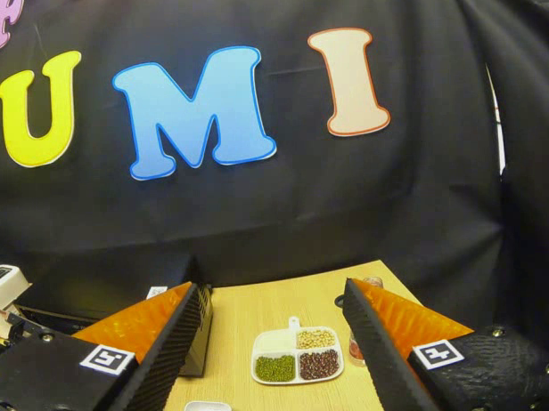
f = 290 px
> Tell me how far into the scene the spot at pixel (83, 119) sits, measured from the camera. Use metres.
The camera is separated from the spot at pixel (83, 119) by 0.546 m.
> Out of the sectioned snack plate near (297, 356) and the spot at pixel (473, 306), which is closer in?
Of the sectioned snack plate near (297, 356) and the spot at pixel (473, 306), the shallower in depth is the sectioned snack plate near (297, 356).
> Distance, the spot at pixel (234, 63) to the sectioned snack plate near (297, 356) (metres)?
Going straight from the spot at pixel (234, 63) to the sectioned snack plate near (297, 356) covers 0.689 m.
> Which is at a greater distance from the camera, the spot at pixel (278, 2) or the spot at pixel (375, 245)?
From the camera's viewpoint, the farther of the spot at pixel (278, 2) and the spot at pixel (375, 245) is the spot at pixel (375, 245).
